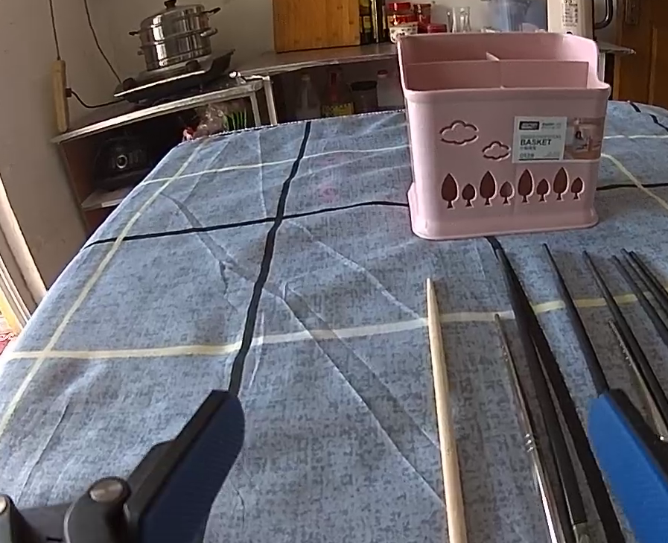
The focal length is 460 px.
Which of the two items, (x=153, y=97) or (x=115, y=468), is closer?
(x=115, y=468)

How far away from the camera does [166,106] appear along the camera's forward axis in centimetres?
119.2

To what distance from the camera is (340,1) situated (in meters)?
1.40

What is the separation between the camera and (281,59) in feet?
4.30

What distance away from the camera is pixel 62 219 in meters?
1.32

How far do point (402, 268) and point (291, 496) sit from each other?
0.17 meters

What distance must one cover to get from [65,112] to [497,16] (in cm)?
147.2

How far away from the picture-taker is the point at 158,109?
1195 millimetres

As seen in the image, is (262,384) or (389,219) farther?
(389,219)

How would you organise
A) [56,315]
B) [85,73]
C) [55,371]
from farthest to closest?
[85,73] > [56,315] > [55,371]

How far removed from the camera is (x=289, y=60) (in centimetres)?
126.9

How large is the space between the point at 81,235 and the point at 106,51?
712mm

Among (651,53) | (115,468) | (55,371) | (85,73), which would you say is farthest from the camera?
(85,73)

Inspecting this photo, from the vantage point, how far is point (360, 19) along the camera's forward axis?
1.43 m

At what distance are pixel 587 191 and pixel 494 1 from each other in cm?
134.1

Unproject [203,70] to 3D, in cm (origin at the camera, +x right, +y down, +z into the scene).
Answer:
(-39.4, -56.8, 119.6)

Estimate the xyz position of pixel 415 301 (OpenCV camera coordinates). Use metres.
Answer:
(0.048, 0.018, 0.268)

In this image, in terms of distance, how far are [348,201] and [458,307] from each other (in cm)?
17.3

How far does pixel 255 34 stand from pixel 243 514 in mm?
1695

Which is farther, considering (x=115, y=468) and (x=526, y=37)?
(x=526, y=37)

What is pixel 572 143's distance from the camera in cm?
28.0

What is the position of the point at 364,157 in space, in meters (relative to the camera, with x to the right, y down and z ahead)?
(0.031, -0.123, 0.485)

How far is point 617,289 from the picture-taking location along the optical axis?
0.801 ft
